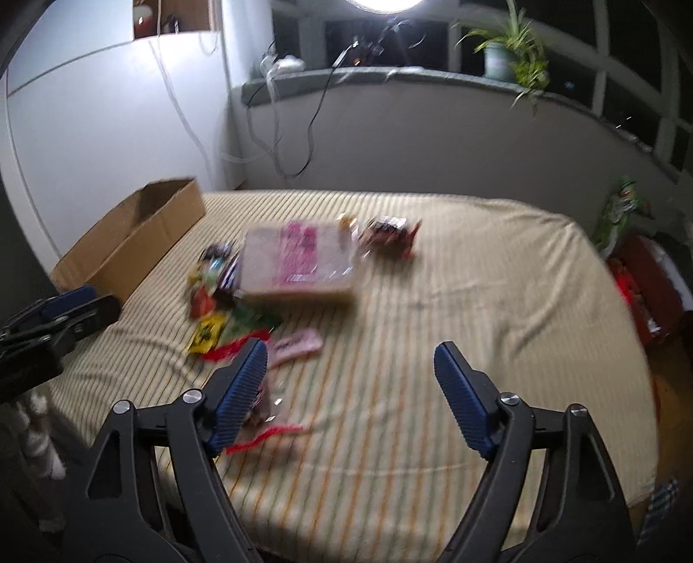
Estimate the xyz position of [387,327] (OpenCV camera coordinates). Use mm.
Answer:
(32, 44, 215)

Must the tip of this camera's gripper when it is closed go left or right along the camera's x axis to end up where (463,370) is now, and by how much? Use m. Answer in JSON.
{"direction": "right", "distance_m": 0.040}

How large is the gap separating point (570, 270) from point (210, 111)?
0.840m

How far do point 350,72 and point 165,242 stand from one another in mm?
554

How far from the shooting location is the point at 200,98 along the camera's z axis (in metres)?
0.504

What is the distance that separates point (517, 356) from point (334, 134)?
2.152 feet

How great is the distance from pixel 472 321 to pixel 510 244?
0.454 feet

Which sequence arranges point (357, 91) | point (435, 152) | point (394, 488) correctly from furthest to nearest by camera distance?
1. point (435, 152)
2. point (357, 91)
3. point (394, 488)

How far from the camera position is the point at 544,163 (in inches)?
20.66

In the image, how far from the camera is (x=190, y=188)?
0.333m

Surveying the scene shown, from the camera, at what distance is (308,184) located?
0.755 m

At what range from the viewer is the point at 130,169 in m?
0.376

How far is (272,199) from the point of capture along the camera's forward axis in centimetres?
39.4

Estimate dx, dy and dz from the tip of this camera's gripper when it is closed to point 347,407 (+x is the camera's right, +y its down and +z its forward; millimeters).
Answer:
(-2, 54, 36)

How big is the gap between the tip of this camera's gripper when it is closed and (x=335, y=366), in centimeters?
7.0

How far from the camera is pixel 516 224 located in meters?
0.308

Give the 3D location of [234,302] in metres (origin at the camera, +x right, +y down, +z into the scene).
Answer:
(-0.108, 0.027, 0.234)

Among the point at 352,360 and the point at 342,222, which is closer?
the point at 352,360

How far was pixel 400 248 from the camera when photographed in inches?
10.44

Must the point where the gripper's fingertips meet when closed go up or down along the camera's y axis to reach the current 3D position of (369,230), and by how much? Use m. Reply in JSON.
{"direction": "up", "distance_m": 0.081}

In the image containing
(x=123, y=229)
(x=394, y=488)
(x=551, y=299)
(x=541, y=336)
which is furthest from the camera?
(x=123, y=229)

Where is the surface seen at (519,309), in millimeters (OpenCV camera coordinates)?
(161, 33, 212)

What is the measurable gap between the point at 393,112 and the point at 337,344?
58.8 cm

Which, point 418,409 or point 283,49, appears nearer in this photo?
point 418,409

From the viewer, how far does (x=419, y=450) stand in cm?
13.8

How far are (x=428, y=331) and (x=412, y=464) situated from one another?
0.107 meters

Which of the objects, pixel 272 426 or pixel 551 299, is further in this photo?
pixel 551 299
